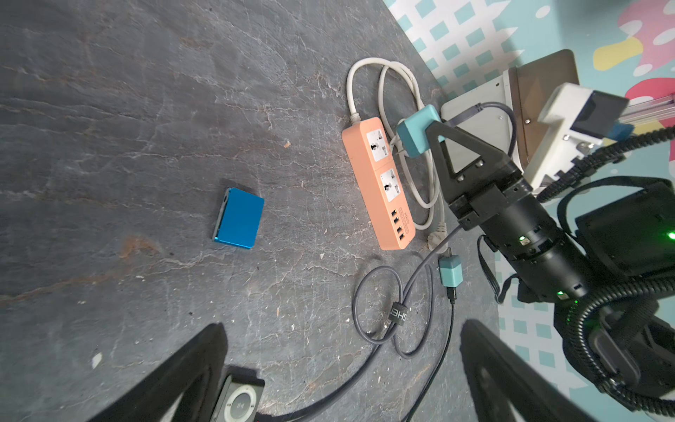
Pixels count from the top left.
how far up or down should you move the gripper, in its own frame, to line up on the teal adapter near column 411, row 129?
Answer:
Move the gripper 40 mm up.
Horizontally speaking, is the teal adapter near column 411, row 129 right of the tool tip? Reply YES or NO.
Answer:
YES
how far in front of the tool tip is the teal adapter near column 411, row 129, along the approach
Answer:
That'd be 203 mm.
